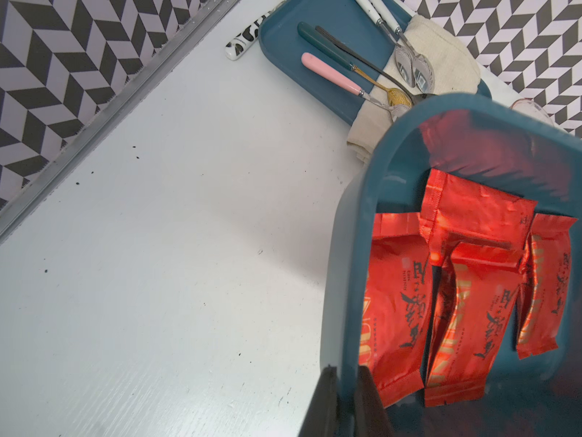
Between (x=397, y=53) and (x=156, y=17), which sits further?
(x=397, y=53)

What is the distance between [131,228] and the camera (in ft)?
0.91

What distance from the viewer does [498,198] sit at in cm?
15.3

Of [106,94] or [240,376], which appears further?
[106,94]

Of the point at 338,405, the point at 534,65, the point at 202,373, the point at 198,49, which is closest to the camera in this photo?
the point at 338,405

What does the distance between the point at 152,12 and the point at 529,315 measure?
0.46m

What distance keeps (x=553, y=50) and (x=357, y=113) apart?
35.9 centimetres

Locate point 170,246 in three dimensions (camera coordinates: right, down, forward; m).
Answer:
(-0.123, 0.028, 0.274)

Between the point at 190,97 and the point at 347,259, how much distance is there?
316 millimetres

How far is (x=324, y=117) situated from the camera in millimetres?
337

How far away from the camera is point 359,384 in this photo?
0.08m

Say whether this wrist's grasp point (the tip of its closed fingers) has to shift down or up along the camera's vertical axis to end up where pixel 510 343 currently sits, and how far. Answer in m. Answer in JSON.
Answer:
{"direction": "down", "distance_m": 0.039}

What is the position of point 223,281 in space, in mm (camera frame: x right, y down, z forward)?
(-69, 63, 269)

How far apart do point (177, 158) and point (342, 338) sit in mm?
285

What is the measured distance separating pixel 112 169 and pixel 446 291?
0.34 metres

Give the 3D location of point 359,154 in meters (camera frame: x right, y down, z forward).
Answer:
(0.090, -0.077, 0.306)

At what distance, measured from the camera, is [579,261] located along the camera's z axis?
6.65 inches

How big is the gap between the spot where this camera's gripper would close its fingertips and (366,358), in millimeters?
50

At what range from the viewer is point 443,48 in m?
0.37

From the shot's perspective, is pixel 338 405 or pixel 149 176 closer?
pixel 338 405

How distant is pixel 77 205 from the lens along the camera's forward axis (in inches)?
10.94

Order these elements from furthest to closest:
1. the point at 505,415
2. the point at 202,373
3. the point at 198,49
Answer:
the point at 198,49, the point at 202,373, the point at 505,415

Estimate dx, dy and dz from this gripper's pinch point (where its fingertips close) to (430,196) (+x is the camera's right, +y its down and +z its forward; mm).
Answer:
(79, -66, 57)

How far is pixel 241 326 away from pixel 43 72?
0.919 ft

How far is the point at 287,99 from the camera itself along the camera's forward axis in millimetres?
337

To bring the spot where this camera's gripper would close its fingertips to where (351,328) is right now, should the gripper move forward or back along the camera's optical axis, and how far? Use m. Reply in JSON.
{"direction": "back", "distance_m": 0.019}

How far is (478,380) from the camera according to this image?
158 mm
